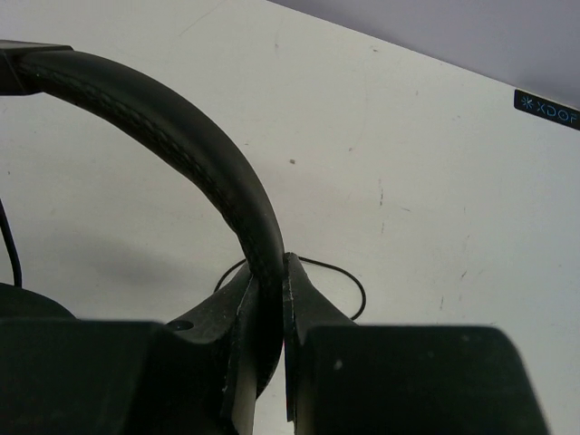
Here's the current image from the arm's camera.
Q1. Is the spot at pixel x=508, y=60 at a shallower depth than the padded headband at x=181, y=127? Answer yes or no.
A1. No.

Q2. Compute the depth of the spot at pixel x=194, y=86 in camera coordinates. No need to be exact. Reply in plain English.
A2. Roughly 42 cm from the viewpoint.

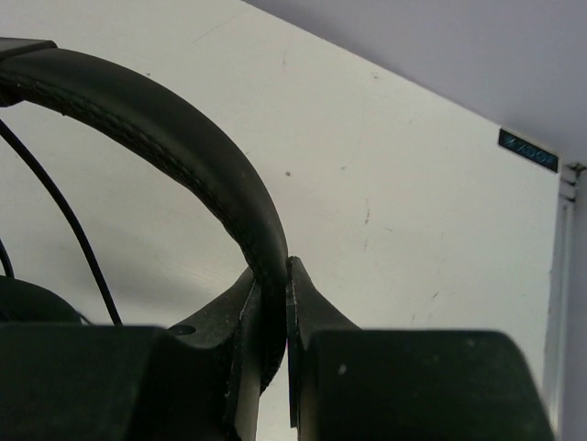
Q3. Is the headband at x=184, y=138 at a shallower depth than the spot at pixel x=358, y=277? Answer yes or no.
A3. Yes.

Q4. Compute the depth of the spot at pixel x=272, y=91 in camera coordinates. No need to be exact. Reply in plain English.
A4. Roughly 47 cm from the viewpoint.

